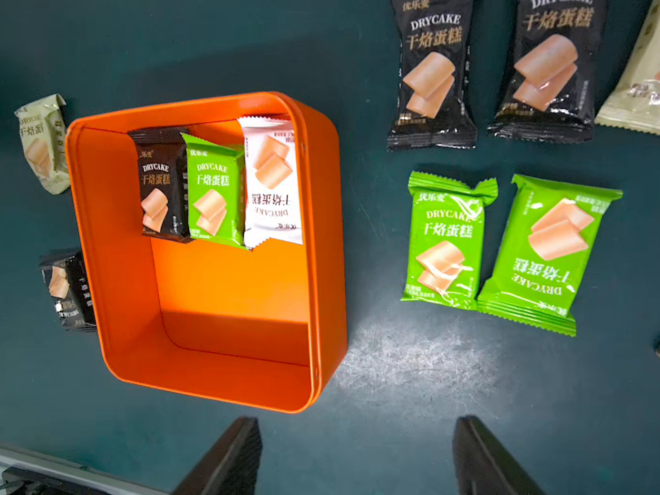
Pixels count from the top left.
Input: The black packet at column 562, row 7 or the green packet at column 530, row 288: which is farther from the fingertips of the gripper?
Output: The black packet.
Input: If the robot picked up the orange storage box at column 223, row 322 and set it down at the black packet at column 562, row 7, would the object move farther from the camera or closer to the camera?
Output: Closer.
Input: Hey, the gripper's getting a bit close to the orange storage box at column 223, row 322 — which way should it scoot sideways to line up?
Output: Left.
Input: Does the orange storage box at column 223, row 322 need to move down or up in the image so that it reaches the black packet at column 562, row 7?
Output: Up.
